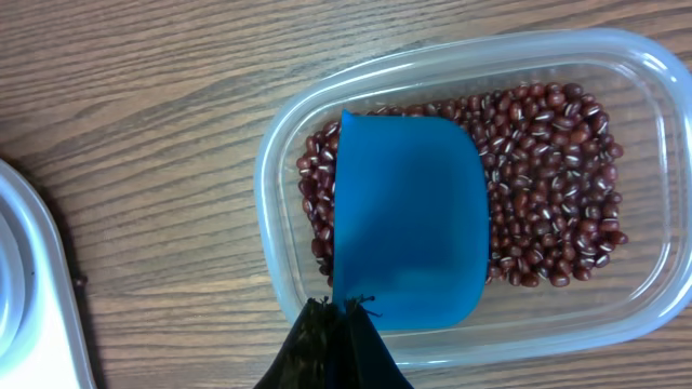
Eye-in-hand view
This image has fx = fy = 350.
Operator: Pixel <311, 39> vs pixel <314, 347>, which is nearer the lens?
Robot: Pixel <314, 347>
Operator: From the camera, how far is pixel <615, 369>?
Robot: 202 mm
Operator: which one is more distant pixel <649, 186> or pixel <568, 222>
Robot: Pixel <649, 186>
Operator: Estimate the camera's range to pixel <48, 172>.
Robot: 217 mm
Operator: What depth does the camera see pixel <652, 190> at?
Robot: 187 mm
